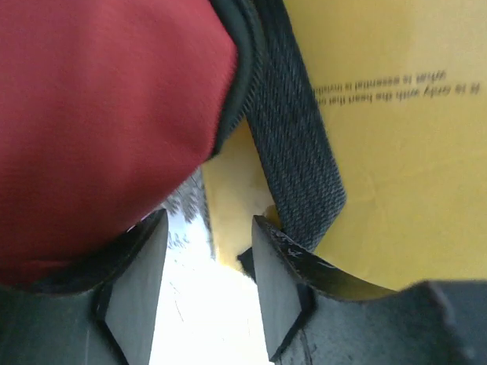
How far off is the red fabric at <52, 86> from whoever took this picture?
10.7 cm
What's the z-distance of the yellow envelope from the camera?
16.3 cm
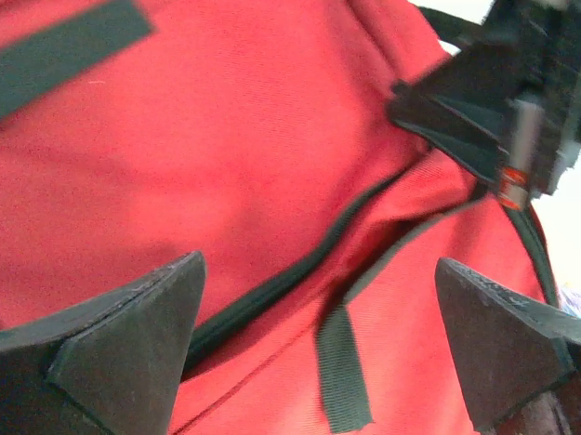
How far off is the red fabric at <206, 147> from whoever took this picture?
20.4 cm
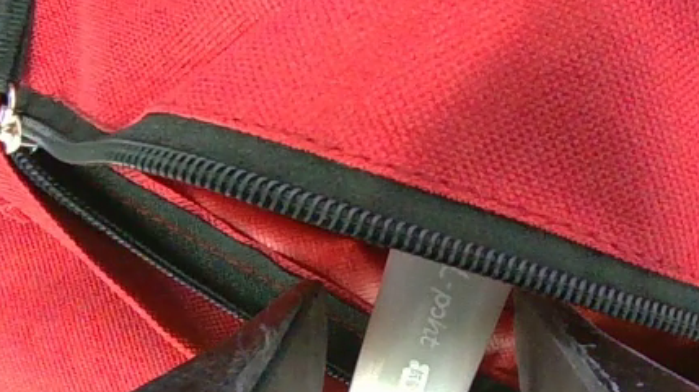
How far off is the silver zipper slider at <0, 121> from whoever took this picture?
14.4 cm
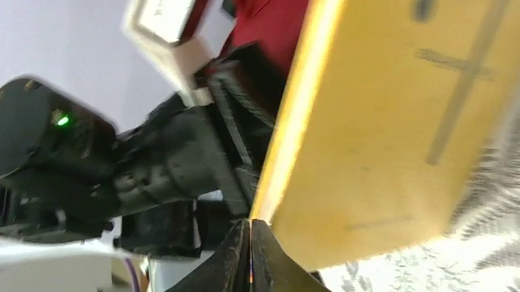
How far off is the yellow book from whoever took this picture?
14.6 cm
